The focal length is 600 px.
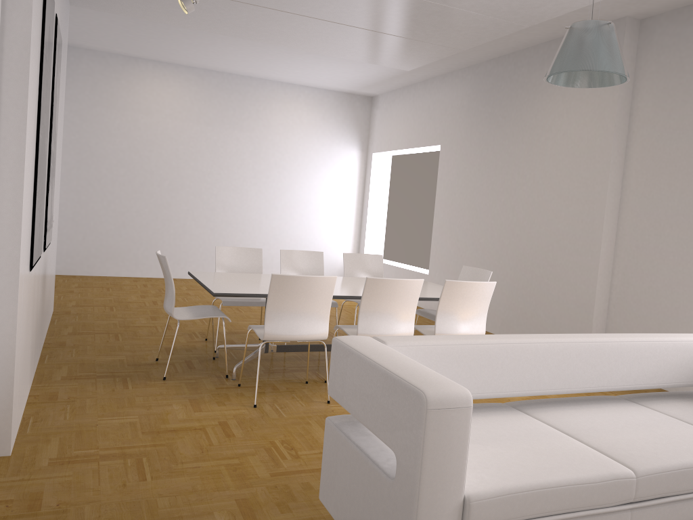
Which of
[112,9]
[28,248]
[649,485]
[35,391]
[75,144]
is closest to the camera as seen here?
[649,485]

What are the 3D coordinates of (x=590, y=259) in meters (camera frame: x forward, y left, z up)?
(6.12, -2.49, -0.12)

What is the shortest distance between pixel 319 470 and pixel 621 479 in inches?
61.2

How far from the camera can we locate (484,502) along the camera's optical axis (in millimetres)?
1961

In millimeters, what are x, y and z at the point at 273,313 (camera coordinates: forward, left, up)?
(4102, 497, -449)

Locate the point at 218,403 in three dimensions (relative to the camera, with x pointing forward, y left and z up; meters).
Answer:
(4.11, 0.88, -1.07)

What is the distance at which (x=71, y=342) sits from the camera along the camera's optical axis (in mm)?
5388

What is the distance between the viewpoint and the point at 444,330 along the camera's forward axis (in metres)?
4.66

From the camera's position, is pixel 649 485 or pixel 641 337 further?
pixel 641 337

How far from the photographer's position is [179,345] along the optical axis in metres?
5.59

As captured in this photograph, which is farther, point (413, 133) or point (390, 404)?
point (413, 133)

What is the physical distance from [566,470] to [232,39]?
7169 millimetres

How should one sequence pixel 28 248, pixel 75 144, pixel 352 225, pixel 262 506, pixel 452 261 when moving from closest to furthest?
pixel 262 506 < pixel 28 248 < pixel 452 261 < pixel 75 144 < pixel 352 225

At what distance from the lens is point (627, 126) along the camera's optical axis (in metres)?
5.99

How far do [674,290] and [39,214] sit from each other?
5.21m

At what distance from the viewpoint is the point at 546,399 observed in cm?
303

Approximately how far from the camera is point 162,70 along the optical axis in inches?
380

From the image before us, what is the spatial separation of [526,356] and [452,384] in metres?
0.96

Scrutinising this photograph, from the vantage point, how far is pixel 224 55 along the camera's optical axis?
885 centimetres

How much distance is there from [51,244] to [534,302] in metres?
5.10

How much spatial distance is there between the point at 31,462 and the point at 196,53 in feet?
23.3

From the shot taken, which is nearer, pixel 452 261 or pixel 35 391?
pixel 35 391

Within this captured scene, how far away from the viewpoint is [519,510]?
202 cm
